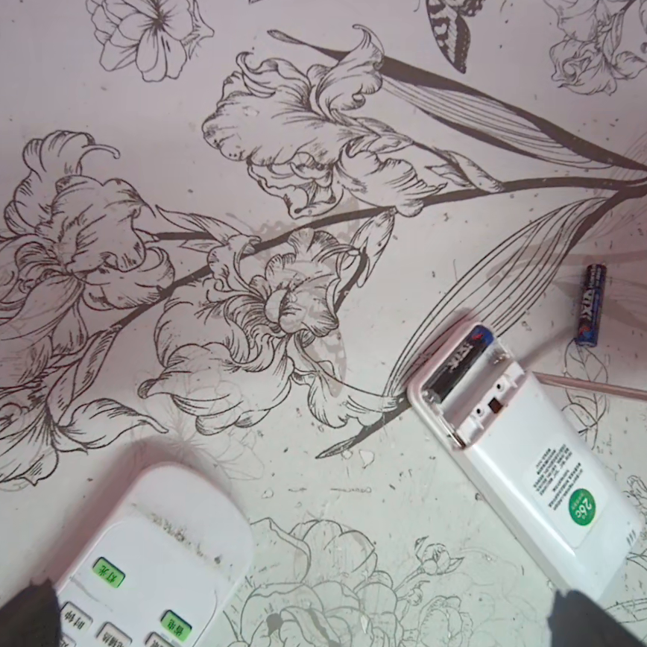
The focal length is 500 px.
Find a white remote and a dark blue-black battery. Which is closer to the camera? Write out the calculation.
White remote: pixel (147, 587), depth: about 18.4 cm
Dark blue-black battery: pixel (594, 279), depth: about 27.2 cm
Comparison: 18.4 < 27.2
Answer: white remote
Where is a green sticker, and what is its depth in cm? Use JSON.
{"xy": [579, 506], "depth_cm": 23.6}
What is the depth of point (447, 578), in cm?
23.3
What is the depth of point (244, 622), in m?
0.207
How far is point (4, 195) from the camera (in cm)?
20.9
